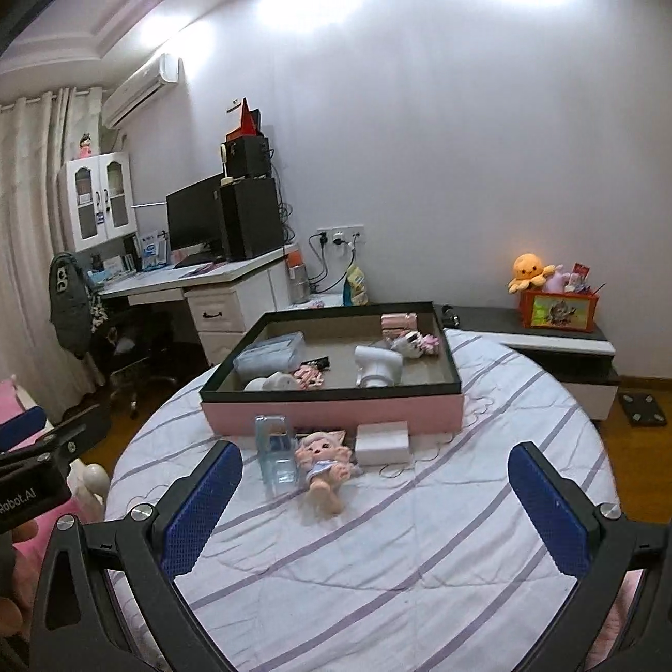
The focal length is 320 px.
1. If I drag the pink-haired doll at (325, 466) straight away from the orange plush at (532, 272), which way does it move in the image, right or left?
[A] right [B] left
[B]
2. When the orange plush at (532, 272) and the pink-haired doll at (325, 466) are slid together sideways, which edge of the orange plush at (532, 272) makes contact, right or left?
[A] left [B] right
[A]
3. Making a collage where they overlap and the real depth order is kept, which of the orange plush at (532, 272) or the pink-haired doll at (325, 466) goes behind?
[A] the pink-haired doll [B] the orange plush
[B]
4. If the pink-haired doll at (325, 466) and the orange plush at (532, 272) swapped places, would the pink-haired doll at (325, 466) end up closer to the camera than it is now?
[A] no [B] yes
[A]
